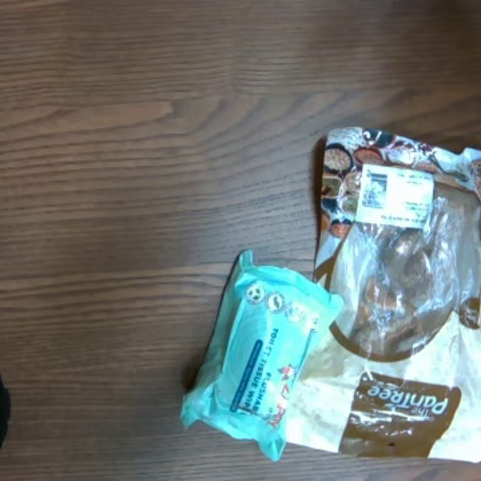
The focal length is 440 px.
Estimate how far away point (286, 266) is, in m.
0.320
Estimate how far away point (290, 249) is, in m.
0.321
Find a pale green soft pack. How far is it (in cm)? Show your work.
Location: (279, 311)
Edge pixels: (227, 433), (294, 271)
Size in the image = sqrt((294 - 227)^2 + (433 - 271)^2) = 175 px
True size: about 11.7 cm
Depth = focal length * true size / size in the image = 440 * 11.7 / 175 = 29.4 cm
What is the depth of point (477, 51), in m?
0.333
